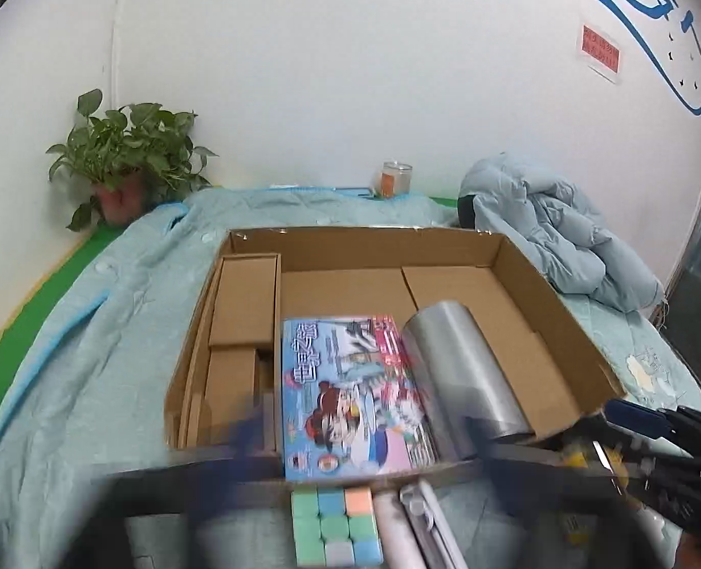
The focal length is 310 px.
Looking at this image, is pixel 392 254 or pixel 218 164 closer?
pixel 392 254

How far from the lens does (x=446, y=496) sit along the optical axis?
10.16 inches

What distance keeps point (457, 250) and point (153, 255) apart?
2.010ft

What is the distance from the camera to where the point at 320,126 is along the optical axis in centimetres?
91.2

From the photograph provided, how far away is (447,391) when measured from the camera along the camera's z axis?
28.1 centimetres

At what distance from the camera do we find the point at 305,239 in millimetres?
530

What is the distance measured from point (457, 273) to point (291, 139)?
687 millimetres

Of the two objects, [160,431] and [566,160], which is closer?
[160,431]

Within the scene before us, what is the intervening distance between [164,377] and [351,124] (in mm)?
892

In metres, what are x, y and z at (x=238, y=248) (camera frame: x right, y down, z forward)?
(-0.191, -0.063, 0.514)

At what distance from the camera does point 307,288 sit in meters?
0.530

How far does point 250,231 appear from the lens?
503mm

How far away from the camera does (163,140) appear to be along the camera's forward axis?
0.732m

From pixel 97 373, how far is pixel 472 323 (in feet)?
1.637

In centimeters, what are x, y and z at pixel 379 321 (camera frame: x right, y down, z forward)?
(3.8, 4.9, 40.9)

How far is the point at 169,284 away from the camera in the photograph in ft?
1.694

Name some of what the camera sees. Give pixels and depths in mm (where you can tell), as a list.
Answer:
- silver metal cylinder [462,368]: 289 mm
- pale blue jacket [564,241]: 568 mm
- glass jar [396,178]
- colourful picture book [349,394]: 316 mm
- cardboard box [559,312]: 406 mm
- pastel puzzle cube [337,526]: 187 mm

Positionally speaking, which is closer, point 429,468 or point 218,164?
point 429,468
